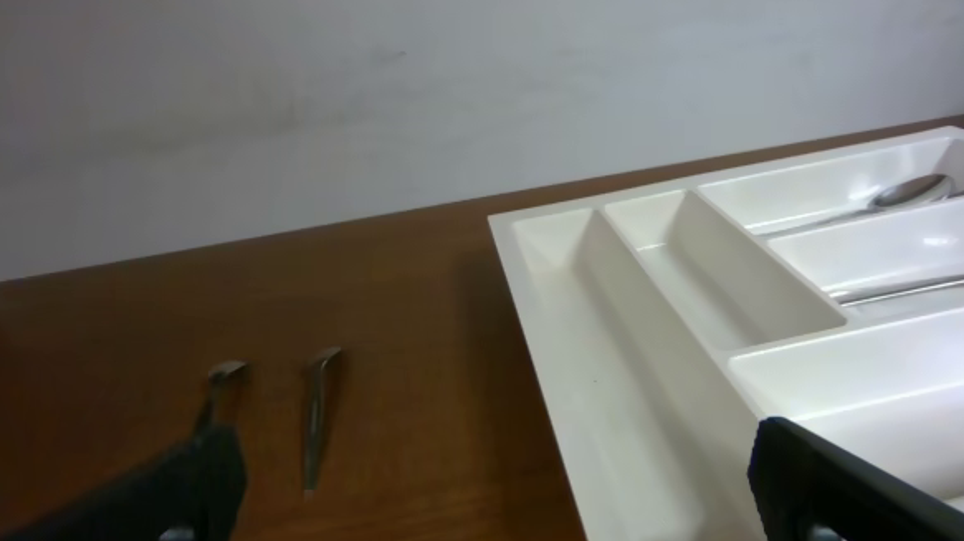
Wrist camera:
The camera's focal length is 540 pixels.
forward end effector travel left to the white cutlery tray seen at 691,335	17.6 centimeters.
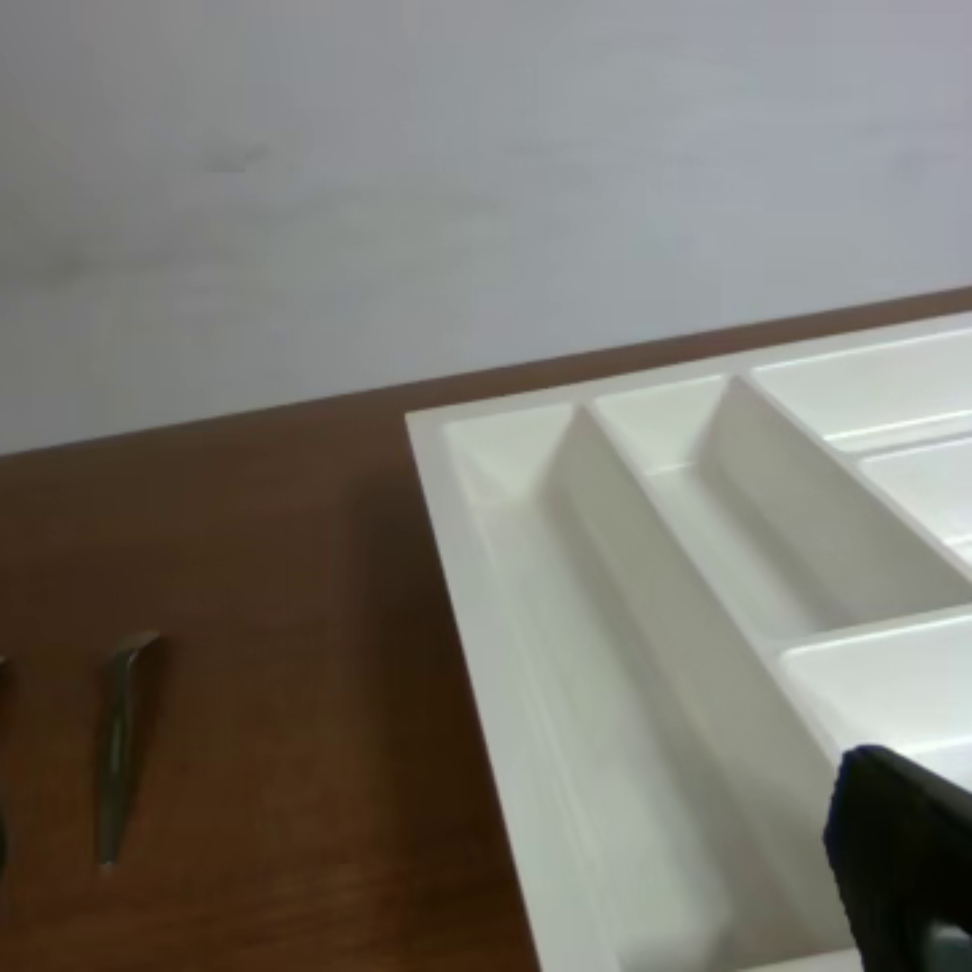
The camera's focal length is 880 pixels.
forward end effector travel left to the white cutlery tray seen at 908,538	20.7 centimeters.
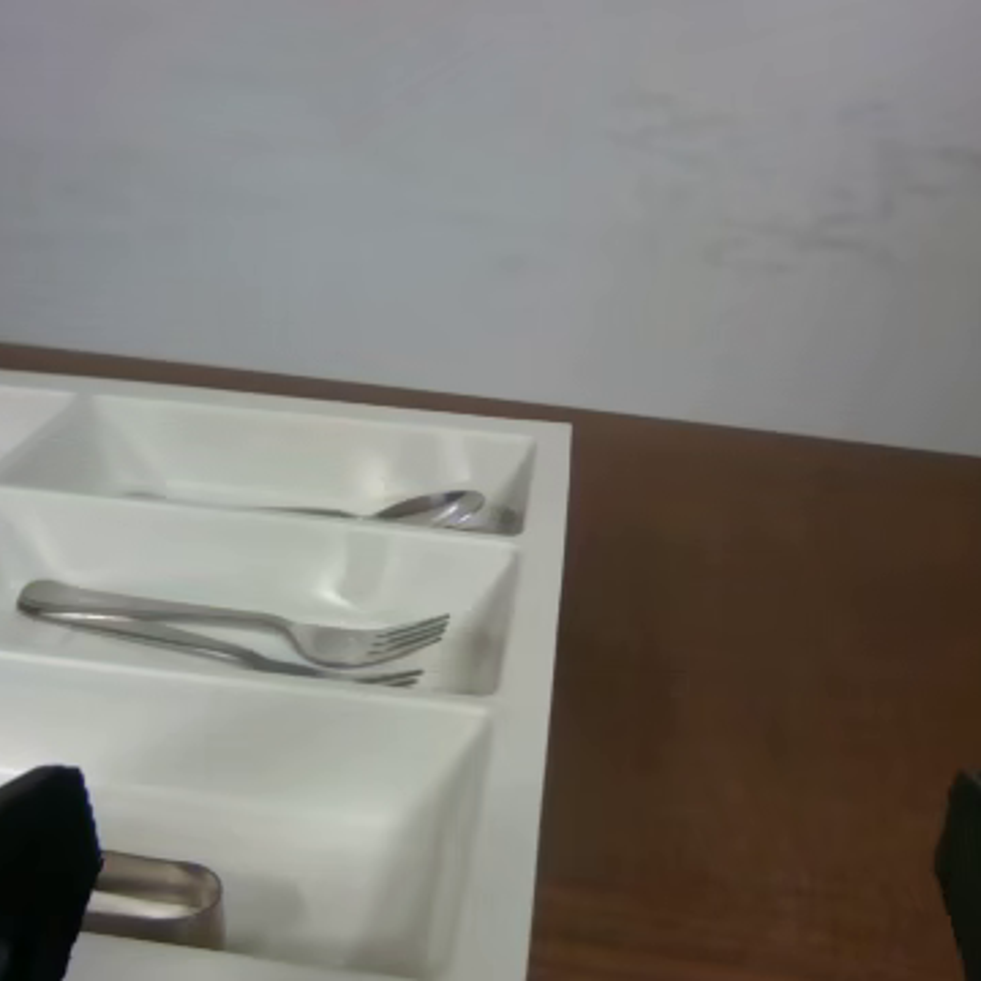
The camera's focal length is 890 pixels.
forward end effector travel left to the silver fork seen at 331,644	24.0 centimeters.
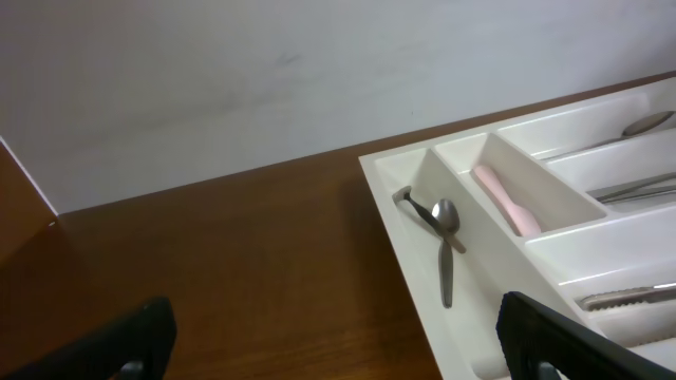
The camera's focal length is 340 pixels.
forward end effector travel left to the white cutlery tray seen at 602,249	15.3 centimeters.
